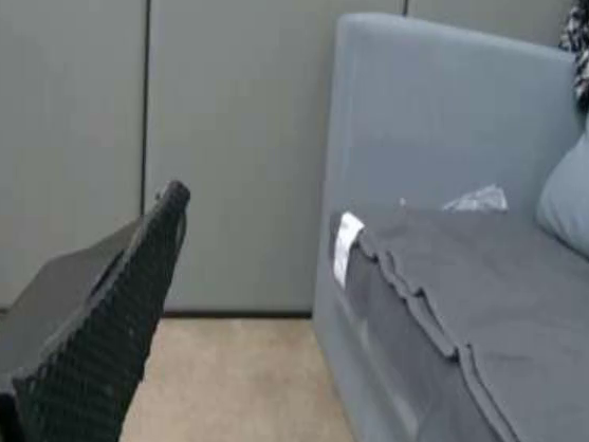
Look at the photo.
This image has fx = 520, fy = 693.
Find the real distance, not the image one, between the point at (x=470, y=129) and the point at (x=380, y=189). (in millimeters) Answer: 221 millimeters
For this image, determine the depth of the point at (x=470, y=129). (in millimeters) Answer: 1057 millimeters
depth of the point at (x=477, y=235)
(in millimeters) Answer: 865 millimeters
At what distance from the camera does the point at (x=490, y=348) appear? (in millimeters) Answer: 498 millimeters
